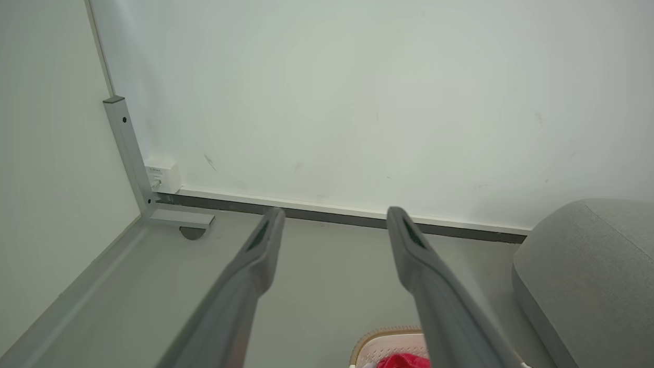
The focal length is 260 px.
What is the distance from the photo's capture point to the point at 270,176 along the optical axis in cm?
80.4

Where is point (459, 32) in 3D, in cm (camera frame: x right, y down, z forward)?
(30.5, -34.8, 58.3)

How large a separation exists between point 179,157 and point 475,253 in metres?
0.996

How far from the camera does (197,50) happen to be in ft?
2.069

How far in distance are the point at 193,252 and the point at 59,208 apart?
0.313 meters

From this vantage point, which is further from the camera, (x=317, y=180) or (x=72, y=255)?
(x=317, y=180)

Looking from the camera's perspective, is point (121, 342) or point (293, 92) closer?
point (121, 342)

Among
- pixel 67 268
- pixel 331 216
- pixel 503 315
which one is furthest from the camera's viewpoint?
pixel 331 216

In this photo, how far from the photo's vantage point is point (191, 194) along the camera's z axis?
2.707ft

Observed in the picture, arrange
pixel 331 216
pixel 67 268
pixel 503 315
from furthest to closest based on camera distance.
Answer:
pixel 331 216, pixel 503 315, pixel 67 268

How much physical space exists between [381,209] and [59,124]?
79.9 centimetres

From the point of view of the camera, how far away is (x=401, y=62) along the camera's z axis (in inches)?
24.54

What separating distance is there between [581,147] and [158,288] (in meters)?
1.200

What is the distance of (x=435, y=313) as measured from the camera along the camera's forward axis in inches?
2.54

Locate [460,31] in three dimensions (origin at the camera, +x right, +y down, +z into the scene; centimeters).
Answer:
(30.6, -35.1, 58.2)

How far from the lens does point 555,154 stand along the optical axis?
71.7 cm

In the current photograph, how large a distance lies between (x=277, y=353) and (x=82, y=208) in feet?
1.631

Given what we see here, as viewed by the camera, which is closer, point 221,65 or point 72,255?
point 72,255

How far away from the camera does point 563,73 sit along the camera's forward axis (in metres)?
0.609

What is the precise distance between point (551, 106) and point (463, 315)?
84.5 centimetres

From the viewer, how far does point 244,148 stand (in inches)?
29.87

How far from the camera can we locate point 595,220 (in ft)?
1.575

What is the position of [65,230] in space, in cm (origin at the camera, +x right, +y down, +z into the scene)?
(-50.5, 9.0, 46.9)
